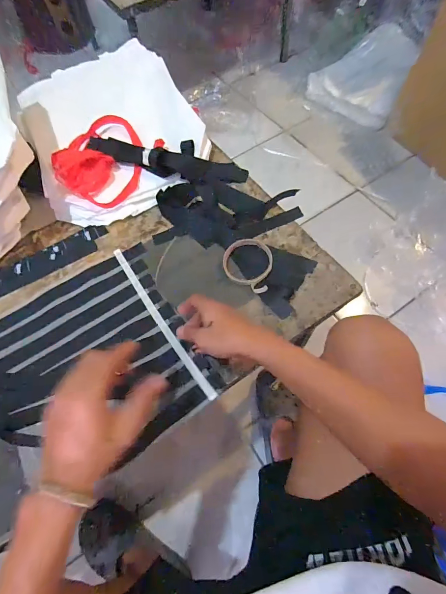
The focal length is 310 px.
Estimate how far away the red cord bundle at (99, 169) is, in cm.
63.7
